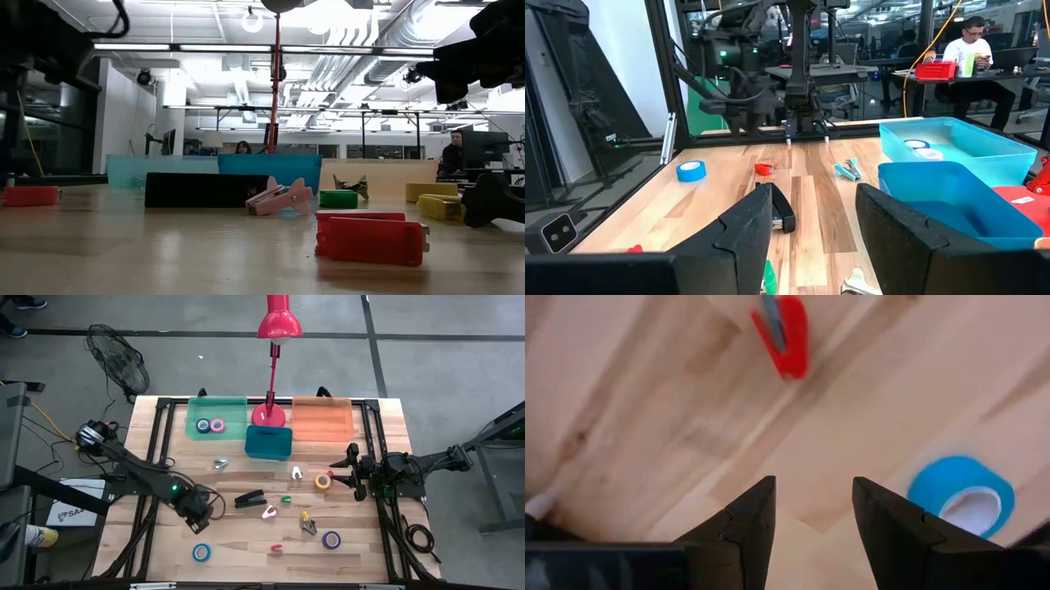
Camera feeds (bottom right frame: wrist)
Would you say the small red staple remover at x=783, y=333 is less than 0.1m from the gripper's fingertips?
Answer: yes
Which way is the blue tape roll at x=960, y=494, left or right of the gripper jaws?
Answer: right
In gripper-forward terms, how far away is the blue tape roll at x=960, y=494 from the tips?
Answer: 1.9in
